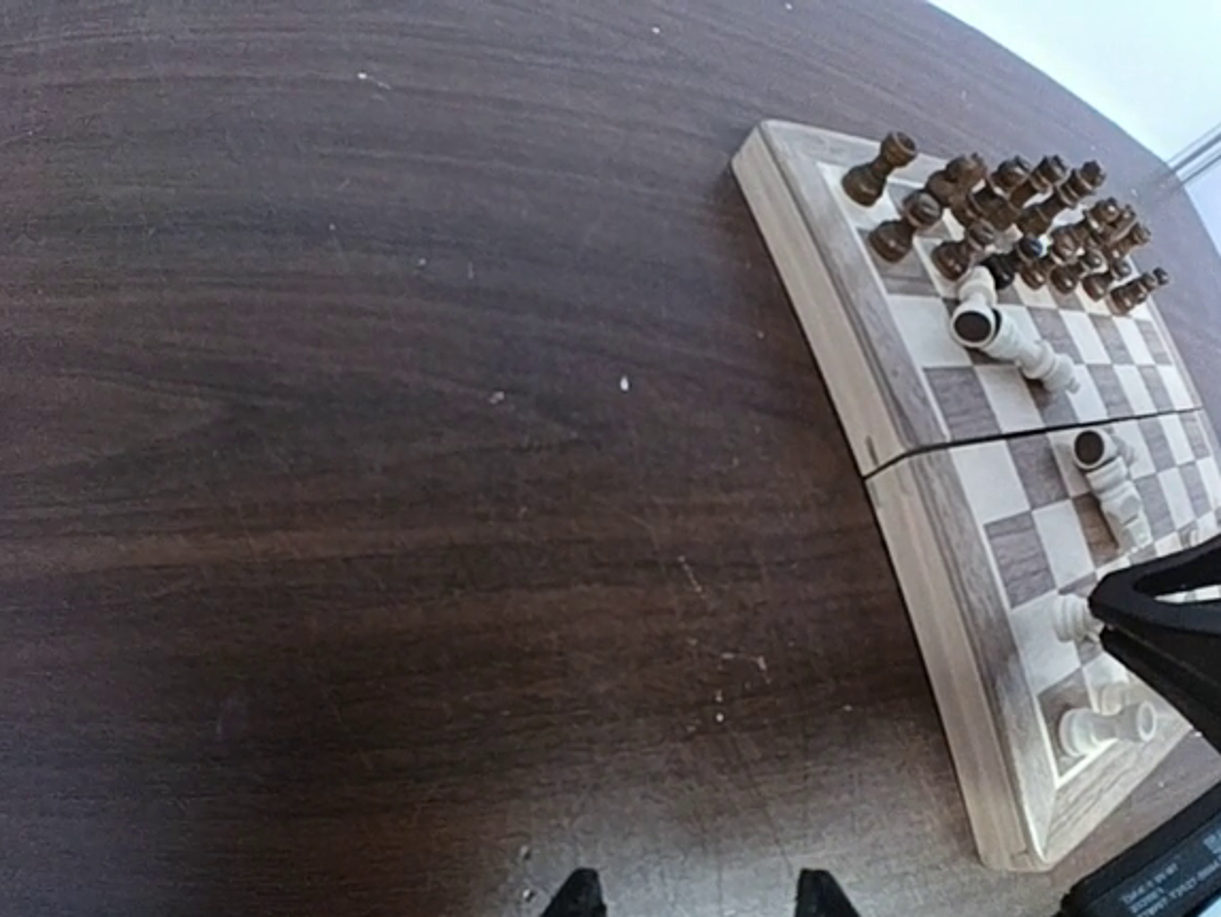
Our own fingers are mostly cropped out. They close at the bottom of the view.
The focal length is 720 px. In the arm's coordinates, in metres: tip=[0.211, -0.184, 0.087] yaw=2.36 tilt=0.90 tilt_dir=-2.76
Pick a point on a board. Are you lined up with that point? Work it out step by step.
Board: at (990, 520)
Going straight down, the gripper lands at: (557, 859)
Offset right in the picture ≈ 0.132 m
Offset up in the picture ≈ 0.103 m
Picture right, in the arm's axes = (cos(yaw), sin(yaw)) = (cos(2.36), sin(2.36)) = (-0.710, 0.704)
Picture up, in the arm's axes = (-sin(yaw), cos(yaw)) = (-0.704, -0.710)
Move = offset right × picture right + offset up × picture up = 0.132 × (-0.710, 0.704) + 0.103 × (-0.704, -0.710) = (-0.166, 0.020) m
Goal = tip + move = (0.211, -0.184) + (-0.166, 0.020) = (0.045, -0.164) m
Distance to move = √((-0.166)² + 0.020²) = 0.167 m
Lined up (within 0.02 m)? 0.167 ≥ 0.02, so no
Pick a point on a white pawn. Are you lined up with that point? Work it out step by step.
White pawn: at (1085, 732)
Going straight down, the gripper lands at: (557, 859)
Offset right in the picture ≈ 0.167 m
Offset up in the picture ≈ 0.030 m
Picture right, in the arm's axes = (cos(yaw), sin(yaw)) = (cos(2.36), sin(2.36)) = (-0.710, 0.704)
Picture up, in the arm's axes = (-sin(yaw), cos(yaw)) = (-0.704, -0.710)
Move = offset right × picture right + offset up × picture up = 0.167 × (-0.710, 0.704) + 0.030 × (-0.704, -0.710) = (-0.140, 0.096) m
Goal = tip + move = (0.211, -0.184) + (-0.140, 0.096) = (0.071, -0.088) m
Distance to move = √((-0.140)² + 0.096²) = 0.170 m
Lined up (within 0.02 m)? 0.170 ≥ 0.02, so no
